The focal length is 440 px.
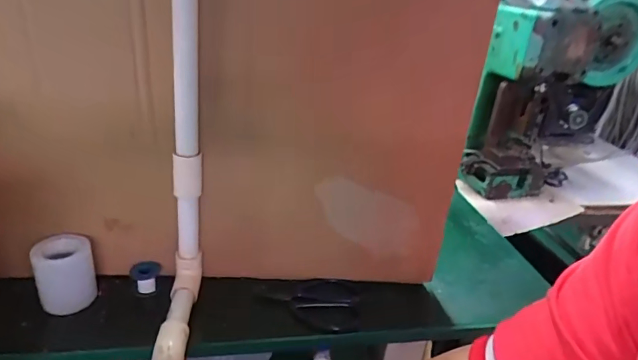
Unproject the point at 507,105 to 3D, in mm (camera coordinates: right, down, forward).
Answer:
(354, -140, 828)

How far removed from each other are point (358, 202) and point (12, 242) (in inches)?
13.59

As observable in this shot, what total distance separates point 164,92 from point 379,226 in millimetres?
256

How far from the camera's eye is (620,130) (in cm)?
126.1

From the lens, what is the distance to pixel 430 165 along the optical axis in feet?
1.50

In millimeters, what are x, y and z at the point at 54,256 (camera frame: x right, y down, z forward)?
(-252, 73, 422)

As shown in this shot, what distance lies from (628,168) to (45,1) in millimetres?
1137

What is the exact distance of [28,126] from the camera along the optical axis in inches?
15.80

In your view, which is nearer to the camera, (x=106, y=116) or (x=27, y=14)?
(x=27, y=14)

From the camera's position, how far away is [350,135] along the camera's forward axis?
38.8 centimetres

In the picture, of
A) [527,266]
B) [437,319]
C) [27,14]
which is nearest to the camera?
[27,14]

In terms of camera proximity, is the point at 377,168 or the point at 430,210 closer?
the point at 377,168

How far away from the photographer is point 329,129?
37.6 cm

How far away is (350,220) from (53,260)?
0.29 meters

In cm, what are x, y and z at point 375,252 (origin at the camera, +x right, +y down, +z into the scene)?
(6.3, 8.1, 49.1)

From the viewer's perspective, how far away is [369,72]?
12.49 inches

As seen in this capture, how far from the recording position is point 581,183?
96.0cm

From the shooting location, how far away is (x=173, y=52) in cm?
37.5

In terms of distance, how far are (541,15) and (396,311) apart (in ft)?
1.80

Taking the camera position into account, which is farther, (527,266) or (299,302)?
(527,266)

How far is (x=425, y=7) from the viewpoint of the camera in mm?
293

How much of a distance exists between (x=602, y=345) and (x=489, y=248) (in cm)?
35.4

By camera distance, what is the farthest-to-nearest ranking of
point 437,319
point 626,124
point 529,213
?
point 626,124, point 529,213, point 437,319
